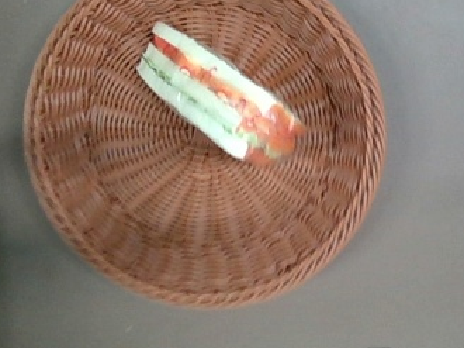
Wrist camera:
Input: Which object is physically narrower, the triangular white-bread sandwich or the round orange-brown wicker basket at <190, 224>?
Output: triangular white-bread sandwich
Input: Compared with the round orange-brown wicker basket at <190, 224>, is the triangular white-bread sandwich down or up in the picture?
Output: up
